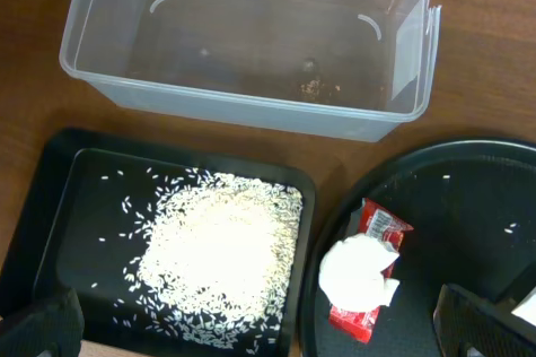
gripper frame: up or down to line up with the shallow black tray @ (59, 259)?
It's down.

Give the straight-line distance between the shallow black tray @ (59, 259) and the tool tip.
34.9 centimetres away.

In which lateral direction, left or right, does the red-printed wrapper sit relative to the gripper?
Going by the photo, right.

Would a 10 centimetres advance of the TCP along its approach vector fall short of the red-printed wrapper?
yes

